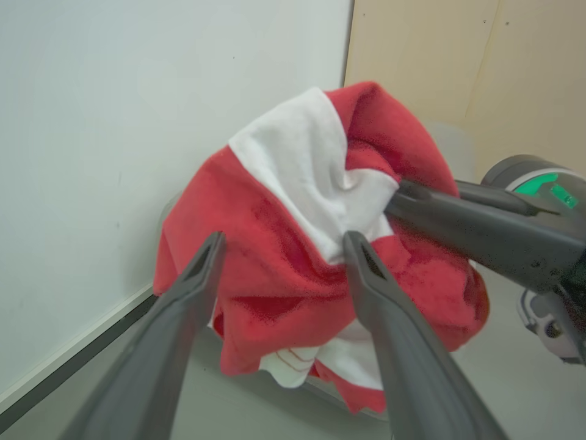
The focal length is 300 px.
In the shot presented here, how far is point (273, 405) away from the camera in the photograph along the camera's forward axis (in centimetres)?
57.0

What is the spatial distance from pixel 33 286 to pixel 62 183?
177 millimetres

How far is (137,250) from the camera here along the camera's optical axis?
65.2 centimetres

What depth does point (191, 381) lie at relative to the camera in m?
0.59

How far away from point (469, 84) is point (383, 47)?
37.8 centimetres

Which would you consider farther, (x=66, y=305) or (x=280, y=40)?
(x=280, y=40)

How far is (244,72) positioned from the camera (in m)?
0.81

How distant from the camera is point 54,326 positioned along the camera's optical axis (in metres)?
0.52

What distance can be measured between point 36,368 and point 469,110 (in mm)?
1560

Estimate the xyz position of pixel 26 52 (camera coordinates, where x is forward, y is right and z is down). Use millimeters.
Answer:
(362, -357, -224)

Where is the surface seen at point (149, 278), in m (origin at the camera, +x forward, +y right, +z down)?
(0.716, -0.349, 0.143)

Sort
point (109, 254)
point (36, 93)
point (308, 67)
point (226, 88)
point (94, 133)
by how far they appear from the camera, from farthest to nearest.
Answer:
point (308, 67)
point (226, 88)
point (109, 254)
point (94, 133)
point (36, 93)

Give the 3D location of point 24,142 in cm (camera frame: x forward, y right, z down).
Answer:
(39.2, -38.0, -11.0)

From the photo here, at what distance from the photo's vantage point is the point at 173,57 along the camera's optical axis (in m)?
0.59

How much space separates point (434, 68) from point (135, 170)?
1199mm

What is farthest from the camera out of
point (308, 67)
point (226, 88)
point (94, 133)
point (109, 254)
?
point (308, 67)

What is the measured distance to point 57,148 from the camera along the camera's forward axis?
17.16 inches

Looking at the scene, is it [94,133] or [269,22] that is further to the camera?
[269,22]

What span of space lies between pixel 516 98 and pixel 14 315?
5.239 feet

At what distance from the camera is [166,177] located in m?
0.67

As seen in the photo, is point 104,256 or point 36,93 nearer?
point 36,93

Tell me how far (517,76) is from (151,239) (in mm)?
1367

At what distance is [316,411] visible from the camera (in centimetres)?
56.6
